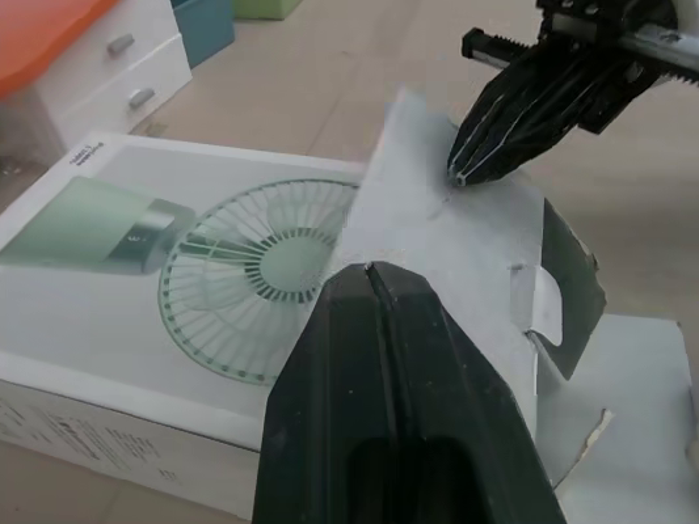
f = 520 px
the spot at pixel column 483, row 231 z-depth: 7.8 in.
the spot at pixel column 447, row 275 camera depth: 7.1 in.
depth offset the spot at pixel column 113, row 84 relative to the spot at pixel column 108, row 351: 9.4 in.
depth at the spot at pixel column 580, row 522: 8.3 in.
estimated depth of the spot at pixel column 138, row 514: 8.9 in.
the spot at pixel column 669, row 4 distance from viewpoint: 7.4 in.
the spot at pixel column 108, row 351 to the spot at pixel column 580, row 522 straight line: 7.8 in.
